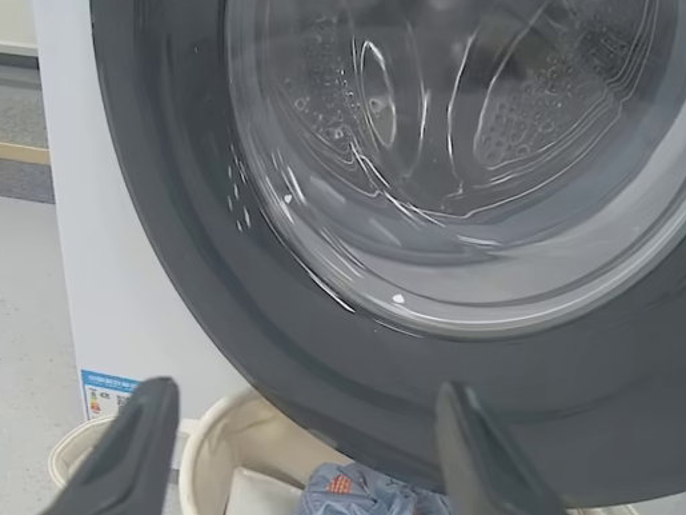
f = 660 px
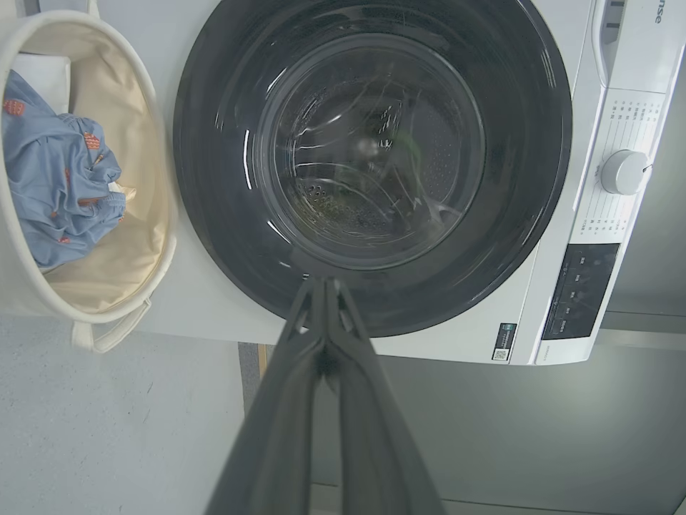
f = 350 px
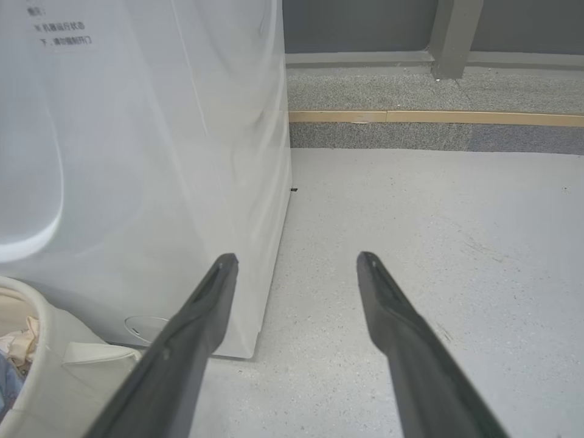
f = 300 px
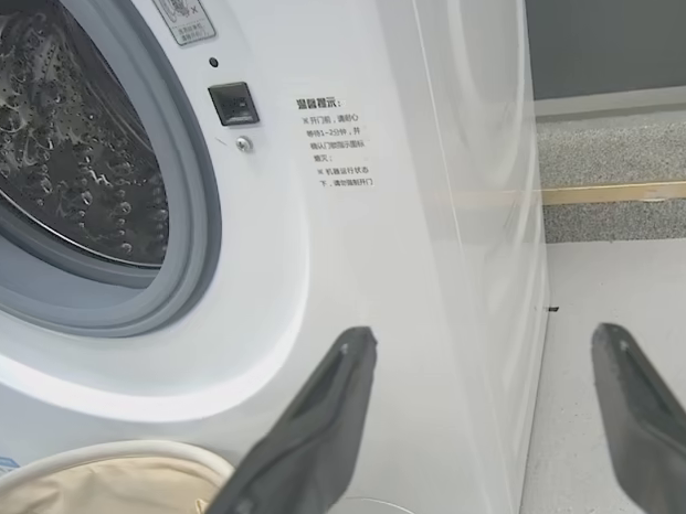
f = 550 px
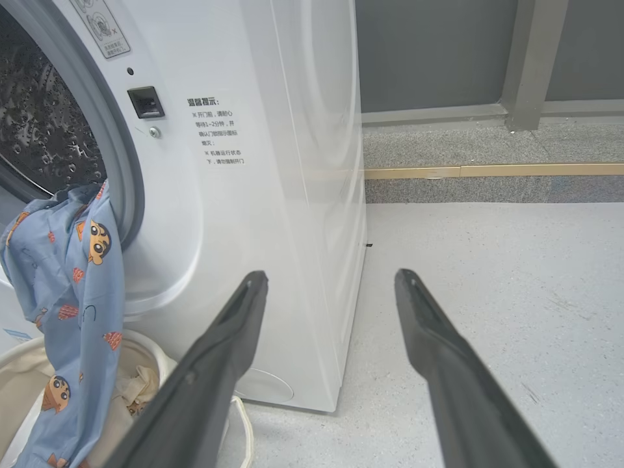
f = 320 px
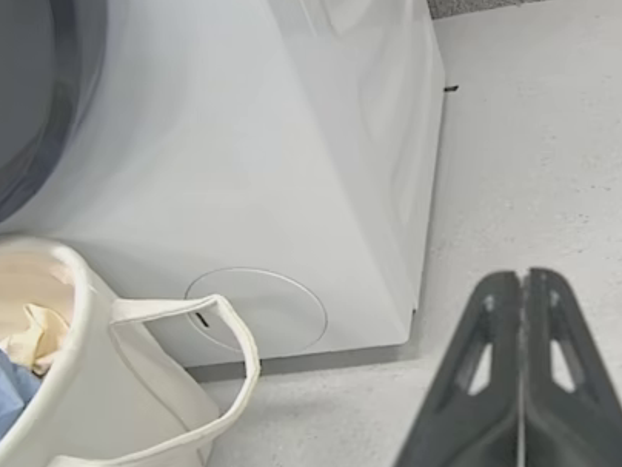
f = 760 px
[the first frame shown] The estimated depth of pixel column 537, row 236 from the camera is 514mm.
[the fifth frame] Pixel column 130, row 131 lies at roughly 269mm from the camera.
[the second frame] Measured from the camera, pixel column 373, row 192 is 491mm away.
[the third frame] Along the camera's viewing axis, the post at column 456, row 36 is 842mm out.
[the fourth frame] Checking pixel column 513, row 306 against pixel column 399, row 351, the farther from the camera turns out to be pixel column 513, row 306.
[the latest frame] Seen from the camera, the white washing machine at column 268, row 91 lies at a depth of 497mm.
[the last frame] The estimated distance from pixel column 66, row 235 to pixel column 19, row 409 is 128mm.
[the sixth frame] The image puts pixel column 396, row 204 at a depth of 646mm.
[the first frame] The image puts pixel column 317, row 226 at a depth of 526mm.
